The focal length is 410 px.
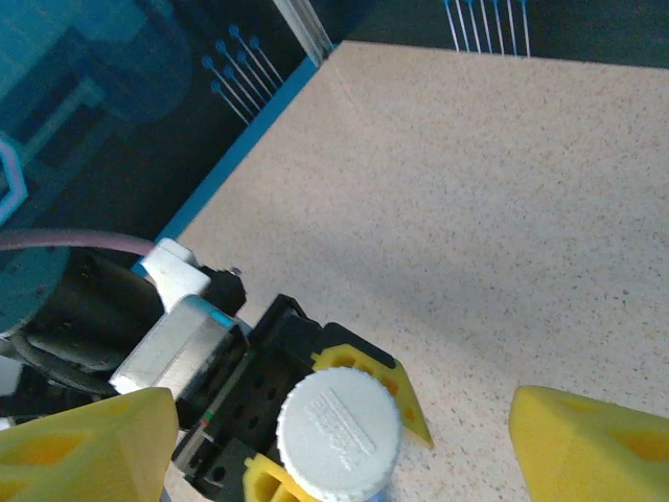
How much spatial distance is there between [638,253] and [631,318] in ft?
0.204

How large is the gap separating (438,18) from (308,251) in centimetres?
38.1

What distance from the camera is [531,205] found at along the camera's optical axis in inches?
16.96

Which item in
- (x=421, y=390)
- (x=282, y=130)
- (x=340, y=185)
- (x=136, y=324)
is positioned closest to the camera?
(x=136, y=324)

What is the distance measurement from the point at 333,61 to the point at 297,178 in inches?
10.62

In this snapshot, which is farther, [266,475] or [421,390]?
[421,390]

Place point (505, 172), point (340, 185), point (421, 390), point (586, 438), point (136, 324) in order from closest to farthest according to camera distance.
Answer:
1. point (586, 438)
2. point (136, 324)
3. point (421, 390)
4. point (505, 172)
5. point (340, 185)

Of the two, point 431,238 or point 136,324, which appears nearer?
point 136,324

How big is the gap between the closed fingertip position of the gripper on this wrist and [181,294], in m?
0.103

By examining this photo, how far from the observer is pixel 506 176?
46.2 cm

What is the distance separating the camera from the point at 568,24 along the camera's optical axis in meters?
0.464

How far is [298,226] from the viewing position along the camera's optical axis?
584mm

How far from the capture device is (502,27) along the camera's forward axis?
0.523 meters

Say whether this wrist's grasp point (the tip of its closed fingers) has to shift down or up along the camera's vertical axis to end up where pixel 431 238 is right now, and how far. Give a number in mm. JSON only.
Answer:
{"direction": "up", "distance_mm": 53}

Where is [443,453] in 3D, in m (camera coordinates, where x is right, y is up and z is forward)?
(0.095, -0.174, 0.358)

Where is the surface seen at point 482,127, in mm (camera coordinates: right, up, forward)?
(184, 161, 513)

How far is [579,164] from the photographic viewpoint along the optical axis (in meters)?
0.427

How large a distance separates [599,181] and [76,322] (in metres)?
0.457

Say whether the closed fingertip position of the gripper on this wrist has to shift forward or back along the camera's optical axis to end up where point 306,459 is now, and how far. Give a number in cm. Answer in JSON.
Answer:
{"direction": "forward", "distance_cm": 3.1}

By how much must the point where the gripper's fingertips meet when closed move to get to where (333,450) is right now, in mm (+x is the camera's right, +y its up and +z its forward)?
(-2, -25, 32)

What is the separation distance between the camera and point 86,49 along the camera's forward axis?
1.920ft

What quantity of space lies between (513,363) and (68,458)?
1.214ft

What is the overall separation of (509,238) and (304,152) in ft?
1.187

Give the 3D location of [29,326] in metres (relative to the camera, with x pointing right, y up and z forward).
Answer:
(-0.139, -0.032, 0.184)

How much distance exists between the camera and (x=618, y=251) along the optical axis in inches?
14.52

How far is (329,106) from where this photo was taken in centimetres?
69.1

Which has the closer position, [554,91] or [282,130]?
[554,91]
